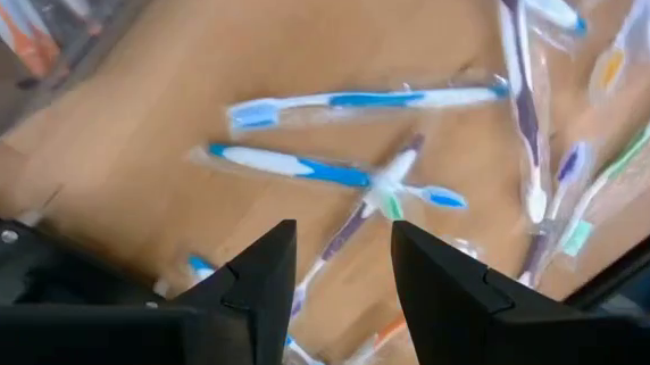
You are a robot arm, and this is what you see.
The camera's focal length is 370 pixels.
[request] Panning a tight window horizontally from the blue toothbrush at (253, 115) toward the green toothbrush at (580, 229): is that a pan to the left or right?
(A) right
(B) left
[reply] (A) right
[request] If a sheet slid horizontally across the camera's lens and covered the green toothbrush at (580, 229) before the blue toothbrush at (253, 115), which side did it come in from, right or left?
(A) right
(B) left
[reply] (A) right
